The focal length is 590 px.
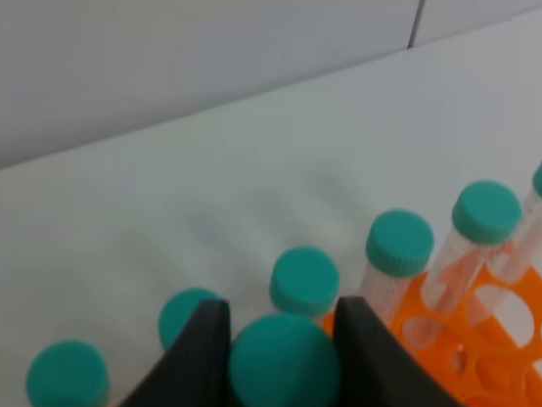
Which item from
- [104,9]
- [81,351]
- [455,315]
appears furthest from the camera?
[104,9]

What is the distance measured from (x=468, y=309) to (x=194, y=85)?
207 mm

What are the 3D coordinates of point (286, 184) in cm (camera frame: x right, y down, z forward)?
(0.9, -1.1, 34.3)

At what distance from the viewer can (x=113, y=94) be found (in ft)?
1.115

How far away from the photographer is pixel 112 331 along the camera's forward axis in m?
0.279

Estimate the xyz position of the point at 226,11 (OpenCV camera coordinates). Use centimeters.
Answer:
(-2.5, -10.8, 33.4)

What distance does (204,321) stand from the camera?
10.8cm

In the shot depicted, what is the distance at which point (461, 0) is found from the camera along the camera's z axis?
0.426m

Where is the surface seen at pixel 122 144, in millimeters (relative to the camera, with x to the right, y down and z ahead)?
(-88, -35, 351)

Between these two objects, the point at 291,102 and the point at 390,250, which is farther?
the point at 291,102

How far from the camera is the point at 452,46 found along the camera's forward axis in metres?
0.437

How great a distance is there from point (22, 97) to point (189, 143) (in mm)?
94

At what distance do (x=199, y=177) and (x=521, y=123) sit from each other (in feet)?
0.703

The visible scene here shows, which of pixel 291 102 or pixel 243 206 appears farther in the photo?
pixel 291 102

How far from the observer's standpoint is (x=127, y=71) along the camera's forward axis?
0.332 metres

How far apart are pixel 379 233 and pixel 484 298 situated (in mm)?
103

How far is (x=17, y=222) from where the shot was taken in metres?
0.311

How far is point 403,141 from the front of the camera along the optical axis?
0.373 meters

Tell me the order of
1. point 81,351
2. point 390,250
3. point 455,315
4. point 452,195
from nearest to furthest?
point 81,351, point 390,250, point 455,315, point 452,195

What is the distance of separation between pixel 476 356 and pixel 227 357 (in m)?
0.161

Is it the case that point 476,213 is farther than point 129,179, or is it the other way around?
point 129,179

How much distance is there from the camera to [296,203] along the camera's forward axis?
0.336 metres

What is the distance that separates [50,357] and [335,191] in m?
0.216
